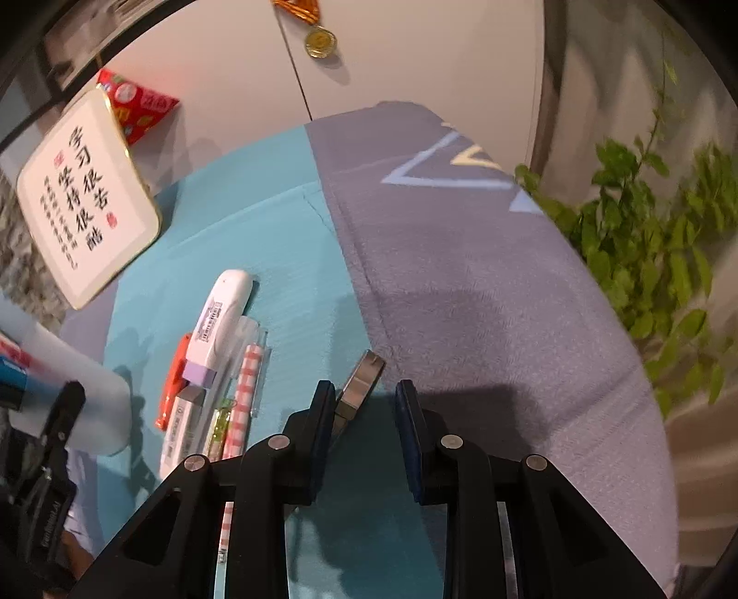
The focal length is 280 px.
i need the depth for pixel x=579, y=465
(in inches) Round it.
4 inches.
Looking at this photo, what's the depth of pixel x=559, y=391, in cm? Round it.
12 centimeters.
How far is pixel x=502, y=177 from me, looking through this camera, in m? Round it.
0.20 meters.
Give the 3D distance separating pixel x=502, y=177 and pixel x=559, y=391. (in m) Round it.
0.18 meters.
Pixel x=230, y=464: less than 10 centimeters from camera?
Yes.
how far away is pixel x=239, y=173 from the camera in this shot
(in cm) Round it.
29 centimeters.
